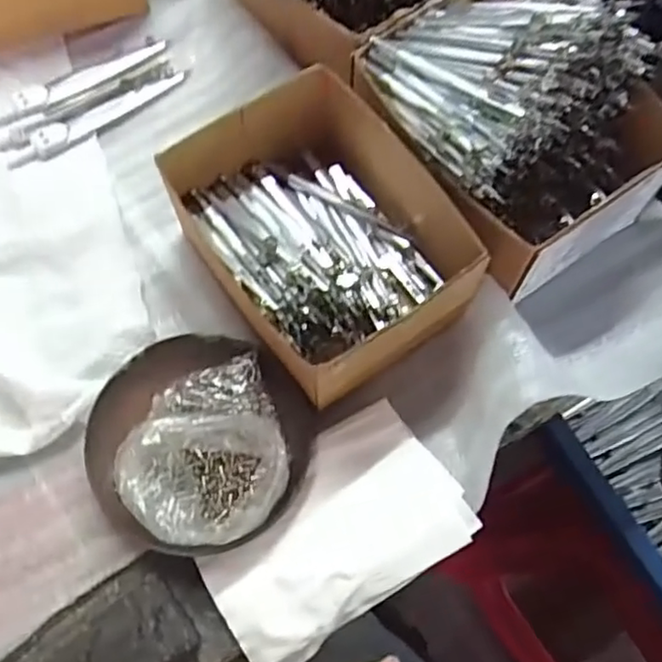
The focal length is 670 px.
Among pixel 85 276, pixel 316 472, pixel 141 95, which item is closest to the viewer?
pixel 316 472

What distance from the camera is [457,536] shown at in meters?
0.344

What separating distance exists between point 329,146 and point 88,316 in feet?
0.587

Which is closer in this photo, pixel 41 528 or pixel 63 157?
pixel 41 528

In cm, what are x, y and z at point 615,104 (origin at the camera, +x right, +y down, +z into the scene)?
(15.8, -12.6, 38.2)

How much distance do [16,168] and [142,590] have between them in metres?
0.273

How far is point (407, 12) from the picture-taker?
1.317 ft

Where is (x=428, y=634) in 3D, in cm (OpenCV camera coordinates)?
(14.0, 43.8, 94.5)

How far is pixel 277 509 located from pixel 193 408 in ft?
0.229

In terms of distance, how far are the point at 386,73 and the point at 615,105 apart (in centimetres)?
13.1

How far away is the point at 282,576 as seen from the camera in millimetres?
342

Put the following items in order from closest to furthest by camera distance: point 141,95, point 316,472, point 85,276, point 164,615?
point 164,615, point 316,472, point 85,276, point 141,95

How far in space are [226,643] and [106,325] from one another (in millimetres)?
186

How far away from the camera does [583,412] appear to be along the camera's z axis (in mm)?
528

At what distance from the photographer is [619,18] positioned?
0.349 metres

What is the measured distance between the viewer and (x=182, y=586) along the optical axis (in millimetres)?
346

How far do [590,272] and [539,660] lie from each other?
52.5 cm

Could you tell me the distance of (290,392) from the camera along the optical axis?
37.4 centimetres

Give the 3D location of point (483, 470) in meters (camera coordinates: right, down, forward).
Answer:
(0.079, 0.072, 0.343)

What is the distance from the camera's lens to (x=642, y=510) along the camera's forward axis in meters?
0.496

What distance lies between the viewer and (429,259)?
40.5cm

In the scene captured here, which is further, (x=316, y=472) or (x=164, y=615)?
(x=316, y=472)

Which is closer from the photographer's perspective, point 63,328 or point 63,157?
point 63,328
